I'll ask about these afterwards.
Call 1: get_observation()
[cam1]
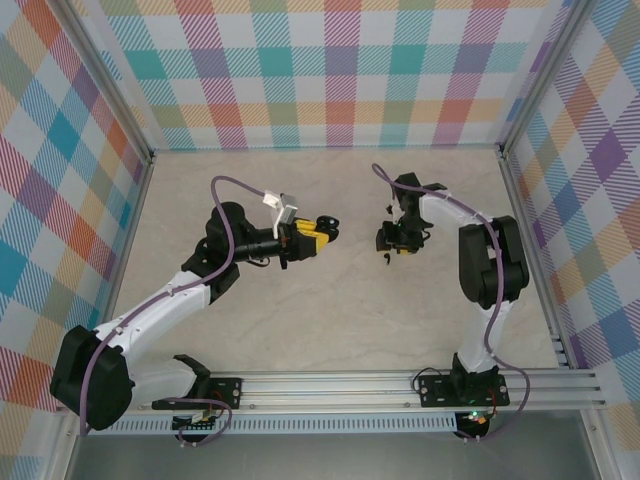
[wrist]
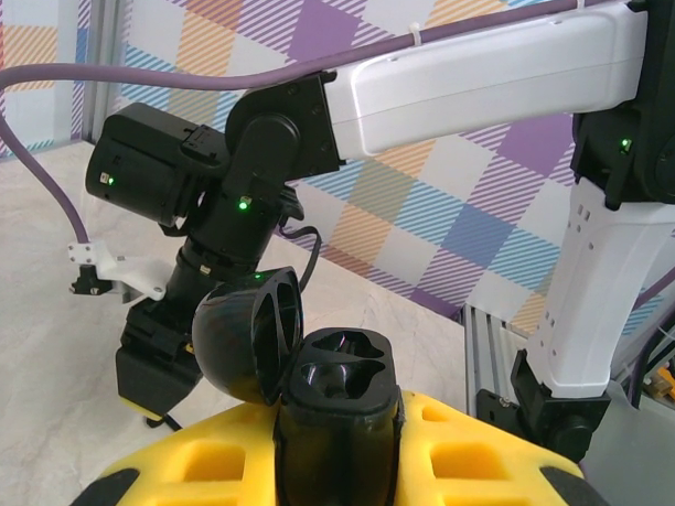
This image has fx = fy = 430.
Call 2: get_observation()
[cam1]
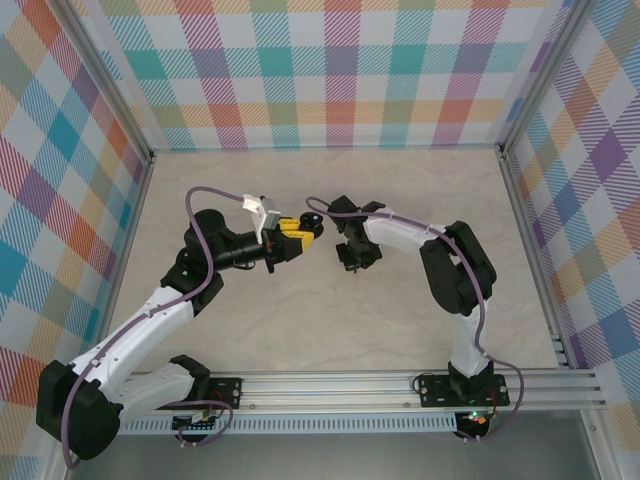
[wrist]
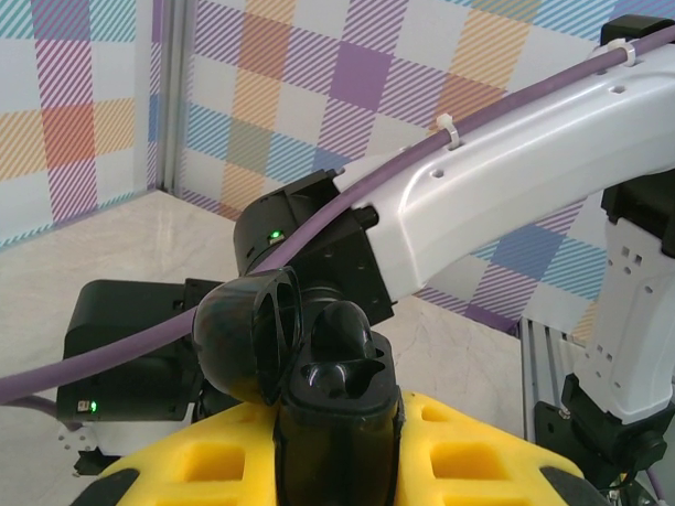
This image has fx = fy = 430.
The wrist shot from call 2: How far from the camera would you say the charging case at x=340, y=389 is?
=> I'd say 3.0 in.
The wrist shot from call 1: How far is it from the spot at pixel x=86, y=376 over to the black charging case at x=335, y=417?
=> Somewhere around 15.7 in.
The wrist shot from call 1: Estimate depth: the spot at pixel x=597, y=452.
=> I'd estimate 22.3 in.
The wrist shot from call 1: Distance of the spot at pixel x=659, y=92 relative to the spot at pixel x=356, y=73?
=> Best guess: 6.5 in.
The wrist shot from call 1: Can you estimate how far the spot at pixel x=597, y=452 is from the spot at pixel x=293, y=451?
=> I get 25.7 in.
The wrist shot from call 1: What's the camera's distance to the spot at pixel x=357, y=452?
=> 2.6 in or so.
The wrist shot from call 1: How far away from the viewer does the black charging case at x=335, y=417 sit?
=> Roughly 2.5 in.
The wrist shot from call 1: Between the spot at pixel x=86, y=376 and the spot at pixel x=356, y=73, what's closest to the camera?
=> The spot at pixel x=356, y=73, I think.
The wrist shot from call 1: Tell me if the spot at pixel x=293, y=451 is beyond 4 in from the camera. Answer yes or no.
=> no
